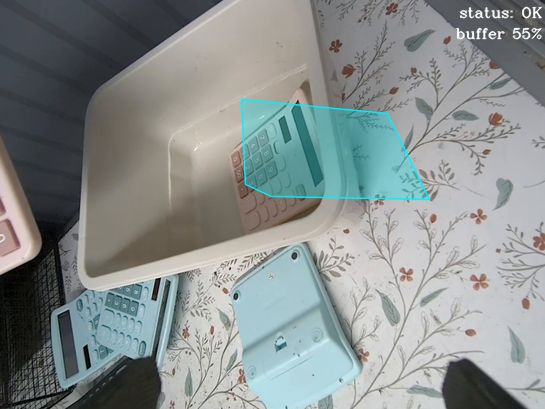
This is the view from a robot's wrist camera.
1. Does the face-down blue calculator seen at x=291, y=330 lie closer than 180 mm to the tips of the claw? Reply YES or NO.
NO
